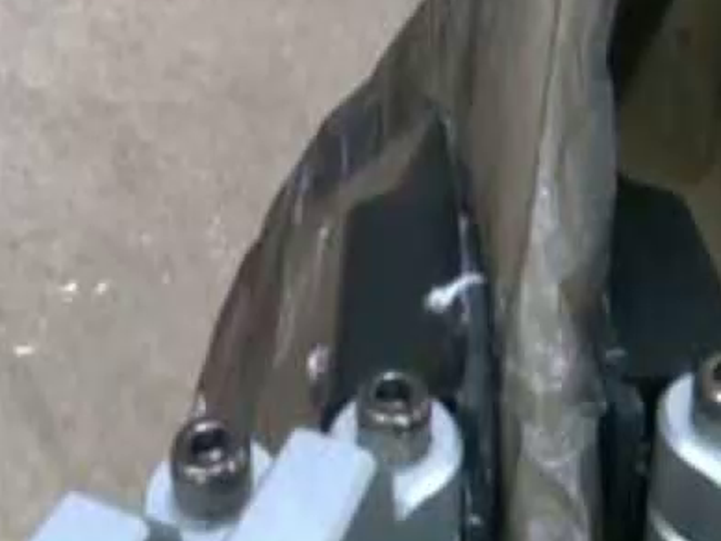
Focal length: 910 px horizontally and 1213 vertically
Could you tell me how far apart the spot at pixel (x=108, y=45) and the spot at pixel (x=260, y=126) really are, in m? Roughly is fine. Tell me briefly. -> approx 0.11m
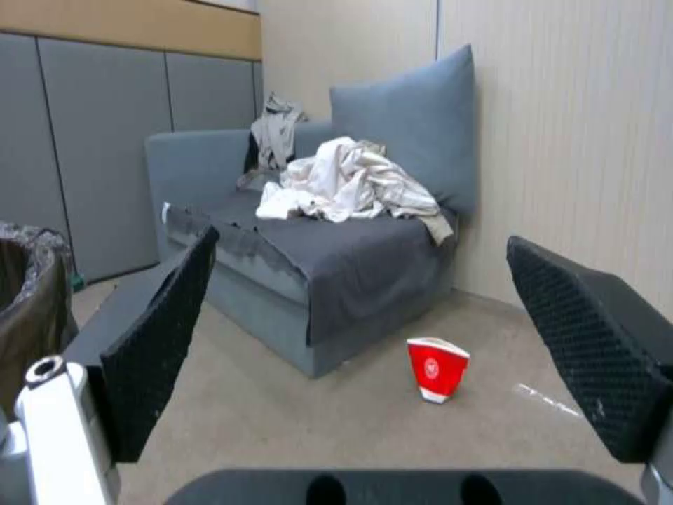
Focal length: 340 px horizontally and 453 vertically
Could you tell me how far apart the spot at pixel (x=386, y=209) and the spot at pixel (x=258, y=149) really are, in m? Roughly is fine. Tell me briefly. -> approx 1.05m
